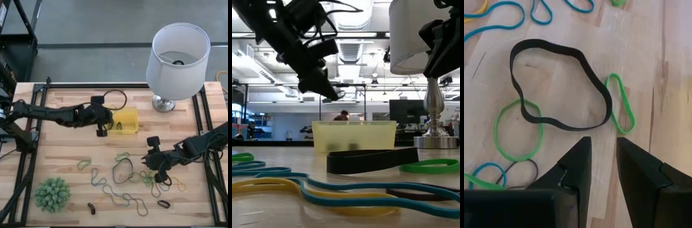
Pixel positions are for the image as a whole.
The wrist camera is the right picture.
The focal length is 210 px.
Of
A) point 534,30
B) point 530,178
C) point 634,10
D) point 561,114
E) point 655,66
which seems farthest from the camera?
point 634,10

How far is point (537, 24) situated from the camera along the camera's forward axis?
0.261 m

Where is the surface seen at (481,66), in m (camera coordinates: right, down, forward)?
(-0.104, -0.051, 0.227)

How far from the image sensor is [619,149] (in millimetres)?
100

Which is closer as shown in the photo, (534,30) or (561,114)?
(561,114)

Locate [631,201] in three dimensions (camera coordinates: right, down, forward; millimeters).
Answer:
(22, 36, 84)

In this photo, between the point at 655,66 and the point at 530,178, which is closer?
the point at 530,178

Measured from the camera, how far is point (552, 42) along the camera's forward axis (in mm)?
257

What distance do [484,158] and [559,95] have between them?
9.9 centimetres

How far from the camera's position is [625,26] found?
0.296m

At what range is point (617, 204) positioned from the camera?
8.36 inches

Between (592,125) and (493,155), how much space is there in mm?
106

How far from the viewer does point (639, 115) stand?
253mm

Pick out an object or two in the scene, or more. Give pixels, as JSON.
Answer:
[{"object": "large black band", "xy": [556, 89]}]

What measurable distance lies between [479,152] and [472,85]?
0.229 feet

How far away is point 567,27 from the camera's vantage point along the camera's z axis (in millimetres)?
271

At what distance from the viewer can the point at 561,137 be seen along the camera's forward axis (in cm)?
22.2

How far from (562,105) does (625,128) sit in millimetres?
79
